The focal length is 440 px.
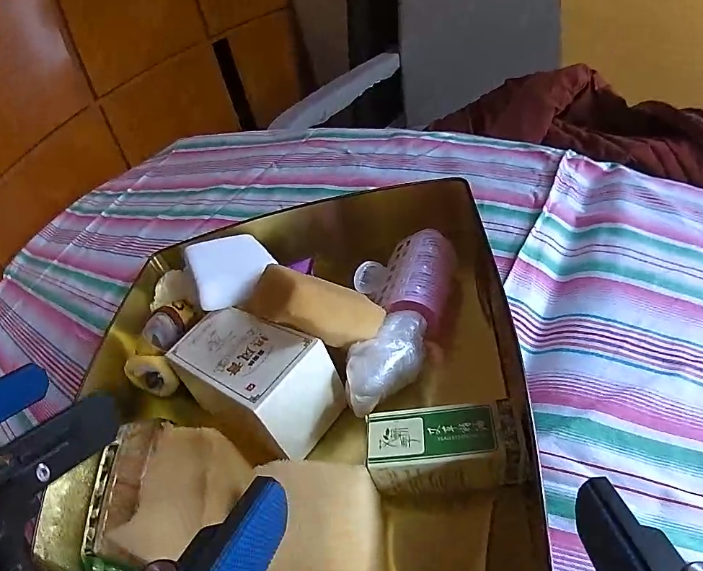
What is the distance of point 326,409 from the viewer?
23.1 cm

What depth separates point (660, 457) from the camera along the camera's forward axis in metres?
0.173

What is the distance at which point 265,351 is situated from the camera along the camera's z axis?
0.744 ft

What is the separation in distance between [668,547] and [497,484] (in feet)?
0.425

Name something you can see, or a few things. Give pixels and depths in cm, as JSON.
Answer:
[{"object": "gold tin", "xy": [474, 360], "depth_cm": 25.1}, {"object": "pink bottle", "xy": [419, 274], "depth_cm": 26.8}, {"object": "green box", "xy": [433, 440], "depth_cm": 18.2}, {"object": "white box", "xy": [267, 382], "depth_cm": 20.8}]

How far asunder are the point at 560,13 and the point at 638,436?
2.831 feet

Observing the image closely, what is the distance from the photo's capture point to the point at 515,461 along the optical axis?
16.9cm

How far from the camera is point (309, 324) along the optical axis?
0.222 meters

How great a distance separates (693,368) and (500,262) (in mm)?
154

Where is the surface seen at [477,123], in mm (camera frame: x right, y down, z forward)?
(158, -220, 548)

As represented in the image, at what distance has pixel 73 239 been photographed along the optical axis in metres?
0.649

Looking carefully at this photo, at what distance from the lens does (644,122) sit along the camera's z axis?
440mm

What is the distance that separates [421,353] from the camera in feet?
0.775

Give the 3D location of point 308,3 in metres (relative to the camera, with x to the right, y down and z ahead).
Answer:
(-0.183, -0.940, 1.261)

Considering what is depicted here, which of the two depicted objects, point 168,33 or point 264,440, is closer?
point 264,440

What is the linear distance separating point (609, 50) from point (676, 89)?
15.3 cm

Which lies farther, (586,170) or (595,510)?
(586,170)

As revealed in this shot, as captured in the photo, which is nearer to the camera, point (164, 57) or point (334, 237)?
point (334, 237)
